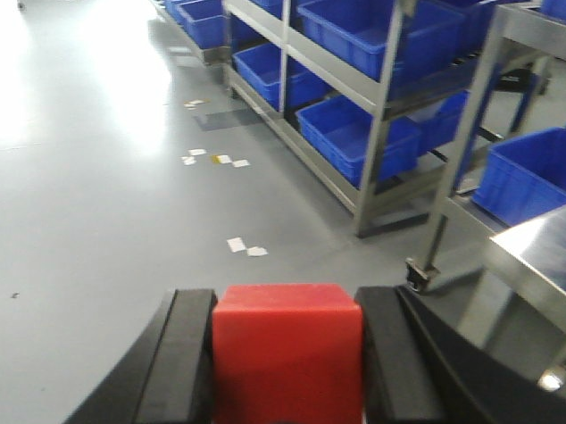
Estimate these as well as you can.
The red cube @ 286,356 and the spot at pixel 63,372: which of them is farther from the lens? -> The spot at pixel 63,372.
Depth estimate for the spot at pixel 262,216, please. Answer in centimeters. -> 168.8 cm.
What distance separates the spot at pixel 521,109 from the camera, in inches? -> 64.5 in.
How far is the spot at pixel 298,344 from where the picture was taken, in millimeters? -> 97 mm.
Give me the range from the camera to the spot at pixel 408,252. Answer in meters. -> 1.576 m.
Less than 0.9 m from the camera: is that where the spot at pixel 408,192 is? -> No.
